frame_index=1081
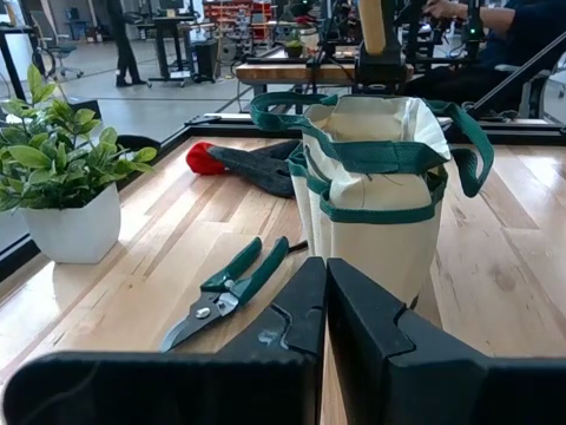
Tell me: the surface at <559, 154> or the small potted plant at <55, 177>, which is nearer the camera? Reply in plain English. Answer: The small potted plant at <55, 177>, it seems.
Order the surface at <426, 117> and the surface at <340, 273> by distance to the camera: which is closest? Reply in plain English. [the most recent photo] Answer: Should be the surface at <340, 273>.
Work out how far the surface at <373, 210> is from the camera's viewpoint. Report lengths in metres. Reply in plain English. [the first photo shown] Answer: Estimated at 0.233m.
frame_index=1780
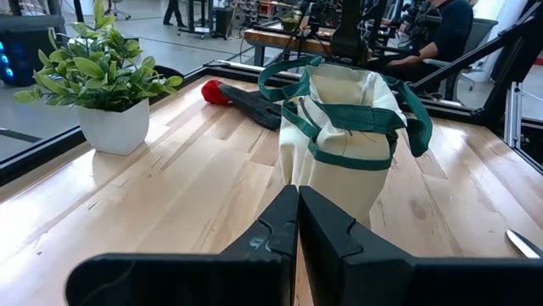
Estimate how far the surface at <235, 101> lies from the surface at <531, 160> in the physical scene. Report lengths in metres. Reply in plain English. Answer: I'd say 0.583m.
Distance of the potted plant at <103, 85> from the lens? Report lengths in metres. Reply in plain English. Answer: Depth: 0.299m.
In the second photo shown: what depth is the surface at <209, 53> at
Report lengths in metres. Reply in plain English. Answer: That's 3.461m.
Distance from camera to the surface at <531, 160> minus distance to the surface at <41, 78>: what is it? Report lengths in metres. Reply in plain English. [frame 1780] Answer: Around 0.221m deeper.
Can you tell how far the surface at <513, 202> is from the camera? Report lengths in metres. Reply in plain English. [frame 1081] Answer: Its depth is about 0.484m.
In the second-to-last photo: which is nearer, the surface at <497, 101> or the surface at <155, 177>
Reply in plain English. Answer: The surface at <155, 177> is the nearer one.
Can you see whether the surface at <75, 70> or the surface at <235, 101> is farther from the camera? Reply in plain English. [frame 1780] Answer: Probably the surface at <235, 101>.
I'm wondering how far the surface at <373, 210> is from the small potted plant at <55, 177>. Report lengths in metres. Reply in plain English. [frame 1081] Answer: About 0.263m, straight-line.
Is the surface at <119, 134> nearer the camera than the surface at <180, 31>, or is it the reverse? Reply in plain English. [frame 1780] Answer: The surface at <119, 134> is closest.
